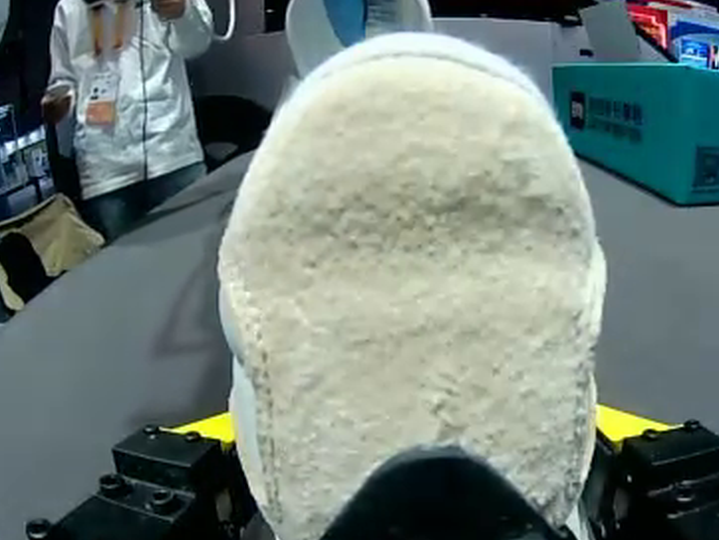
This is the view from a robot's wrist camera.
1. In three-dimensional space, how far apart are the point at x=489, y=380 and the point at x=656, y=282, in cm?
Estimated: 21.7 centimeters.
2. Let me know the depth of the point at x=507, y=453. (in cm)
It's about 6.2 centimeters away.
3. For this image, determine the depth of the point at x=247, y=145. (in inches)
Roughly 99.6 inches from the viewpoint.
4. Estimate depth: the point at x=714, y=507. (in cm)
Maybe 4.4 centimeters.
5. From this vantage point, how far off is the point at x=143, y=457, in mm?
72 millimeters from the camera.
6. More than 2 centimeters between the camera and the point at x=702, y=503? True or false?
True
